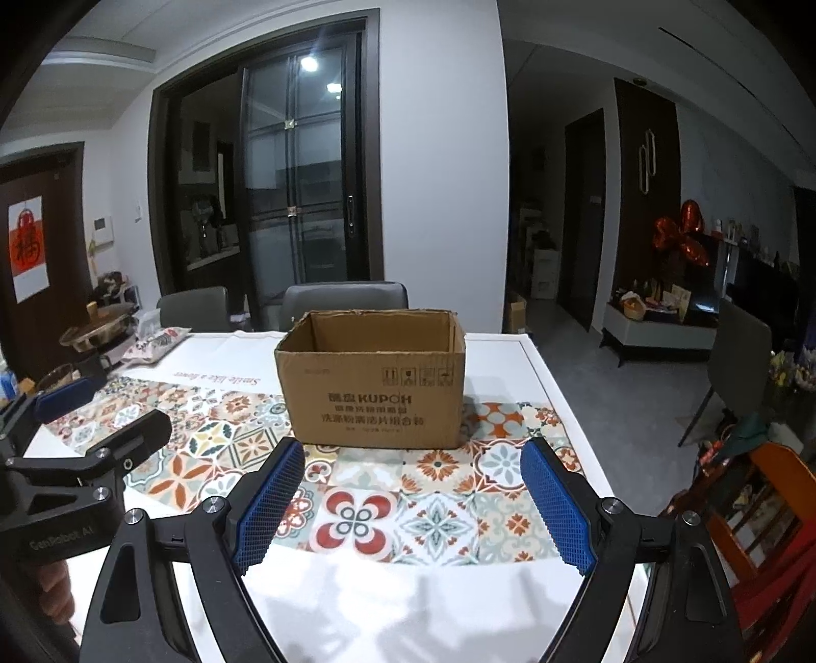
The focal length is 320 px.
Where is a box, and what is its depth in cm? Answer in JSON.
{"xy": [363, 378], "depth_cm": 36.6}
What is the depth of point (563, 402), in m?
0.499
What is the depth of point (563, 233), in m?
2.999
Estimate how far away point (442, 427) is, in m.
0.397
